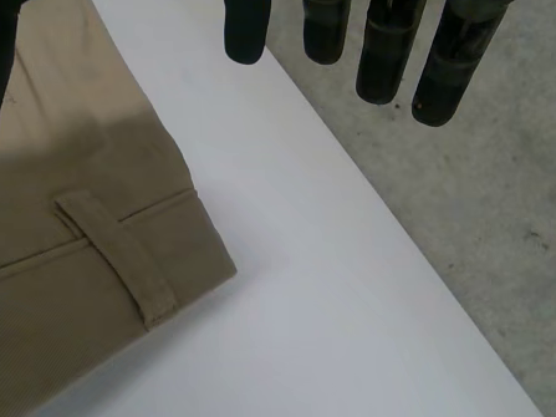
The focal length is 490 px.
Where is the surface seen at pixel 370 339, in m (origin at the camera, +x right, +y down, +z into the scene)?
(0.066, 0.094, 0.357)

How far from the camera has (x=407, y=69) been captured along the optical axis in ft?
1.873

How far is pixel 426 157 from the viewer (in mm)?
583

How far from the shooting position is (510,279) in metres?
0.572

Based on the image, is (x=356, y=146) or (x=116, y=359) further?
(x=356, y=146)

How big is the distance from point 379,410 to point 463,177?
0.338 metres

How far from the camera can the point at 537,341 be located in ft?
1.883

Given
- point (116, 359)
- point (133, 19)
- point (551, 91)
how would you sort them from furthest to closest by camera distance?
point (551, 91), point (133, 19), point (116, 359)

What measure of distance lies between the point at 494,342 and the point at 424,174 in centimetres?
21.4

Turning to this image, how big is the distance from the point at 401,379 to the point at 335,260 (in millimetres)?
99

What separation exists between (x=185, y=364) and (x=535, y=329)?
1.620ft

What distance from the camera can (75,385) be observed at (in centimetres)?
16.9

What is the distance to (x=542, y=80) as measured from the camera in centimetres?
52.5

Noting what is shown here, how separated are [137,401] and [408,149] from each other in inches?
18.76

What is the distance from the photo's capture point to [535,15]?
0.518 meters

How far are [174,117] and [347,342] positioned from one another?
19.3 cm

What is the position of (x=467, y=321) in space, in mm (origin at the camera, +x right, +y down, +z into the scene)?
(214, 130, 575)

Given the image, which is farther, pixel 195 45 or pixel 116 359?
pixel 195 45

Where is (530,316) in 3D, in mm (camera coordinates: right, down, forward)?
(282, 122, 572)

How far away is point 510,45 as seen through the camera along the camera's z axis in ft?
1.740

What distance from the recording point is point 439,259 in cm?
59.7

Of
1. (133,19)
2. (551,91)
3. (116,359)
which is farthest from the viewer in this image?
(551,91)
